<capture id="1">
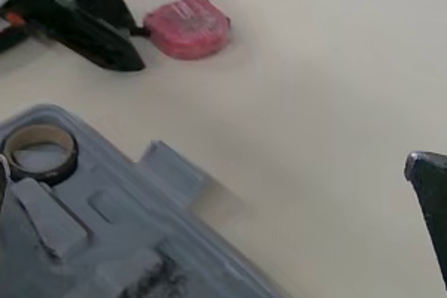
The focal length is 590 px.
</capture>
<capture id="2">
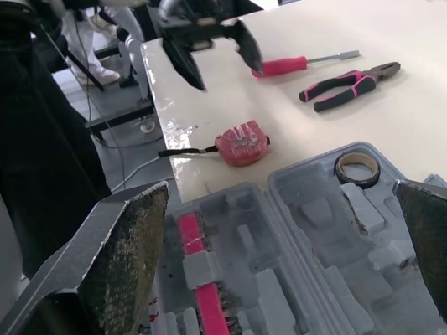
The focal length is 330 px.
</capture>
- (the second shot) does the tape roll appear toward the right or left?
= right
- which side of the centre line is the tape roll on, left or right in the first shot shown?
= left
